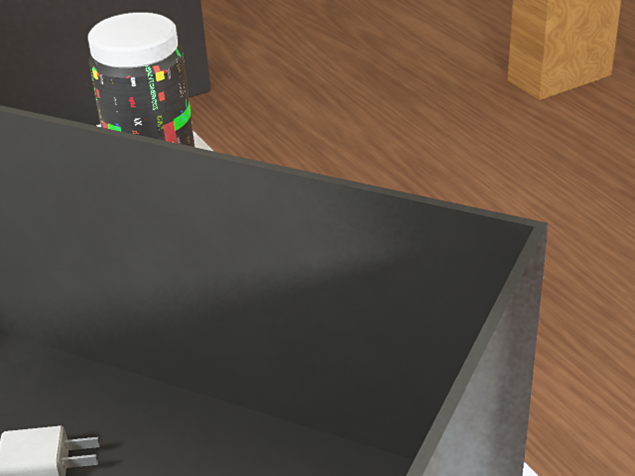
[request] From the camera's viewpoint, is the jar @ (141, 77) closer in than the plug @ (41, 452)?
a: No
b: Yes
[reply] a
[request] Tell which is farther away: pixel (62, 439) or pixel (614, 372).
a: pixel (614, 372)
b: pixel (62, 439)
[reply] a
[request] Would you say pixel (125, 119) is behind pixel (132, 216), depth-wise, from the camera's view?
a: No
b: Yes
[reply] b
